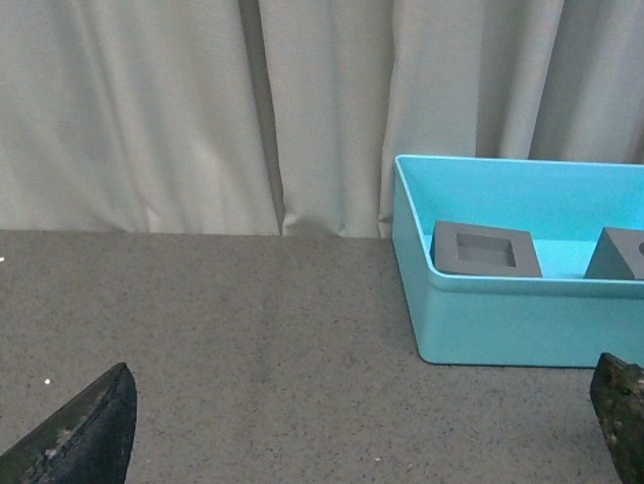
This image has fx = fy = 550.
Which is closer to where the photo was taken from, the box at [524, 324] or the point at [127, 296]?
The box at [524, 324].
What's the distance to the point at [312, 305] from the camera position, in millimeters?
552 mm.
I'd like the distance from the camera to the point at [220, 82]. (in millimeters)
563 mm.
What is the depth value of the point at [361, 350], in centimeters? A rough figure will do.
49 cm.
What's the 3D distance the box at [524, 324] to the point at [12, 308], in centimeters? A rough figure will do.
48 cm.
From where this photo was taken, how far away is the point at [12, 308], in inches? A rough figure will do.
21 in.
